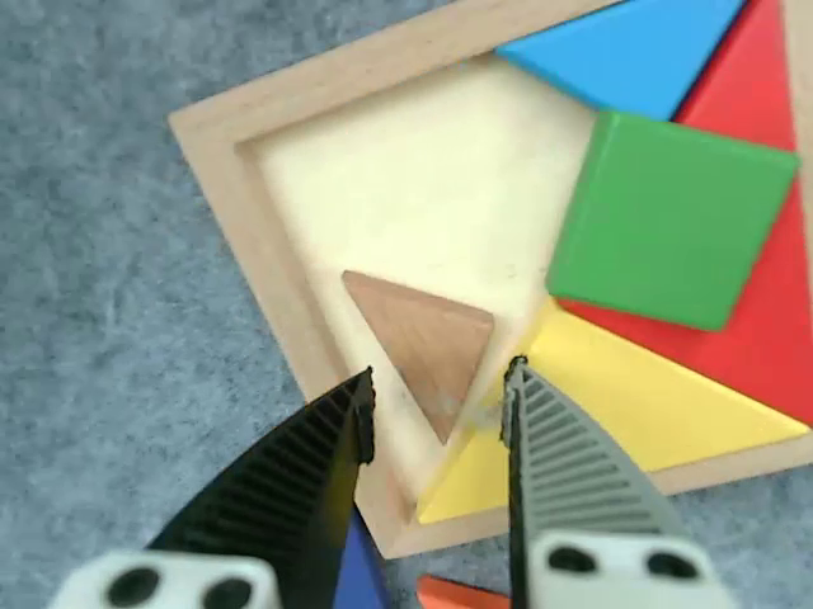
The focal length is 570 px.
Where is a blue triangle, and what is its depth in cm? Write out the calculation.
Position in the image: (635, 52)
Edges: (508, 60), (708, 60)
Apparent size = 708 - 508 = 200 px
Real size: about 3.6 cm
Distance from the camera = focal length * real size / apparent size = 570 * 3.6 / 200 = 10.3 cm
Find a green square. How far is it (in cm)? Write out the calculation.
Position in the image: (673, 216)
Edges: (572, 200), (762, 246)
Apparent size = sqrt((762 - 572)^2 + (246 - 200)^2) = 195 px
Real size: about 3.6 cm
Distance from the camera = focal length * real size / apparent size = 570 * 3.6 / 195 = 10.5 cm
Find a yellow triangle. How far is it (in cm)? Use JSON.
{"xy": [635, 406], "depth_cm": 13.2}
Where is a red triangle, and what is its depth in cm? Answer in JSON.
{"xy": [762, 330], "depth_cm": 12.3}
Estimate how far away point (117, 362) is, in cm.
14.5
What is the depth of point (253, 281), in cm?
12.6
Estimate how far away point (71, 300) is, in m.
0.14
